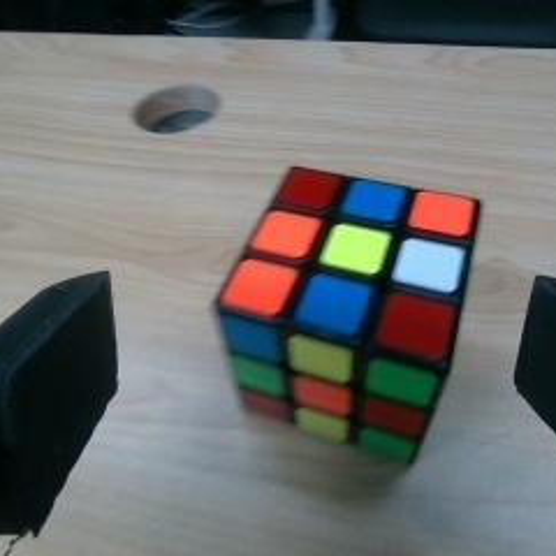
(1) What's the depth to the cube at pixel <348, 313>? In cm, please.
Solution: 11.4 centimeters
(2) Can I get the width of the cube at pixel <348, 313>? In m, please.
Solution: 0.054 meters
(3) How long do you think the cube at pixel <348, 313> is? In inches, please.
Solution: 3.0 inches
